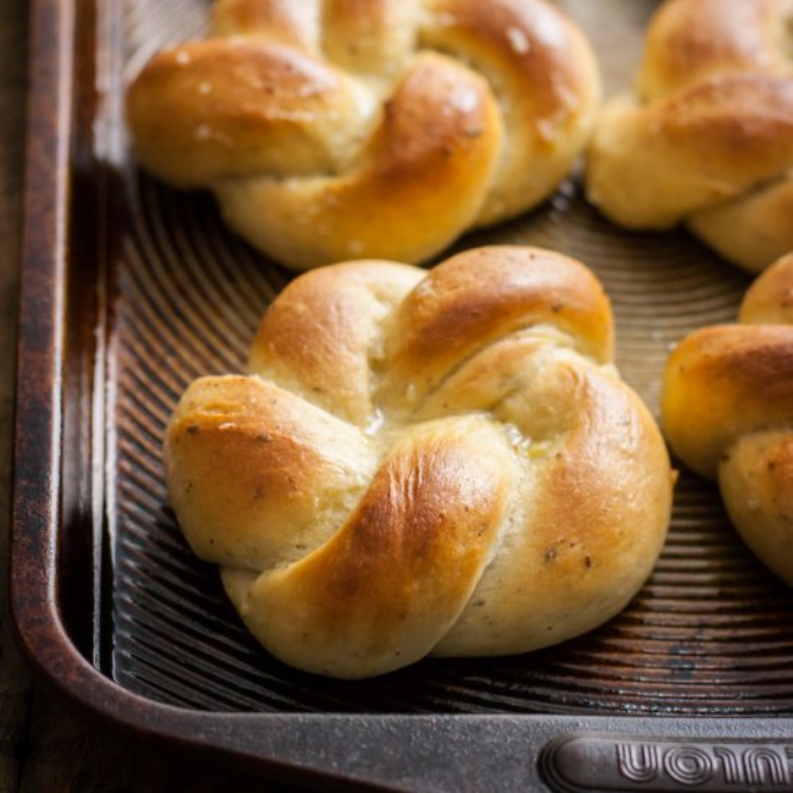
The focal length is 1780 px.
How far does the camera sit from the knotted bread roll located at (424, 464)? I need it in mm. -> around 347 mm
From the camera, how far is the spot at (511, 649)? I need it in mm. -> around 354 mm
How far away from the viewer does the spot at (180, 550) sit? I need it in mm. -> around 374 mm
The spot at (94, 359) is how far from the camera? I need it in mm. -> around 404 mm
